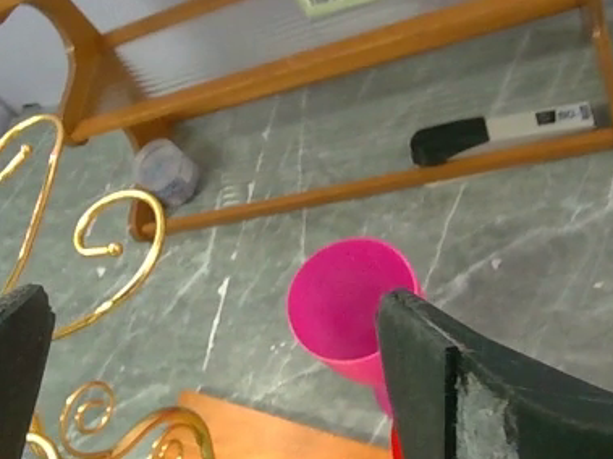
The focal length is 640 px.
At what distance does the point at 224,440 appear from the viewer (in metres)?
0.538

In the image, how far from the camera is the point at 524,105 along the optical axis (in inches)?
23.91

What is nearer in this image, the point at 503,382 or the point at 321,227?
the point at 503,382

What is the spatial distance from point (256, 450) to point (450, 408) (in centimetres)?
45.1

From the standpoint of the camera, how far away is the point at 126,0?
72.7 cm

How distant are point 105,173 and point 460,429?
2.551ft

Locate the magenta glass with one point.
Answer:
(353, 304)

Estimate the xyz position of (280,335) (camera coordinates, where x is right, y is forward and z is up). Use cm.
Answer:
(-2.5, 59.1, -9.8)

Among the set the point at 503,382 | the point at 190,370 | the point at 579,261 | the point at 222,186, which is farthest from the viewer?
the point at 222,186

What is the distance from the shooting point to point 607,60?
549 millimetres

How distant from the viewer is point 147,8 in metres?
0.733

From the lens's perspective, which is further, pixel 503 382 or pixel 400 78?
pixel 400 78

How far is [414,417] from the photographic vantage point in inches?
4.83

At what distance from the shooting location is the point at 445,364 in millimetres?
106

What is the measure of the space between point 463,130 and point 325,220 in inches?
6.25

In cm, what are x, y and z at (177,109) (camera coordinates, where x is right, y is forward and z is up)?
(-11.8, 56.7, 10.9)

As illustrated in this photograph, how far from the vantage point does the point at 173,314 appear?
0.653 m

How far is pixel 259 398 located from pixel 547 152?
32.4cm

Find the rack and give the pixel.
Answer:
(33,240)
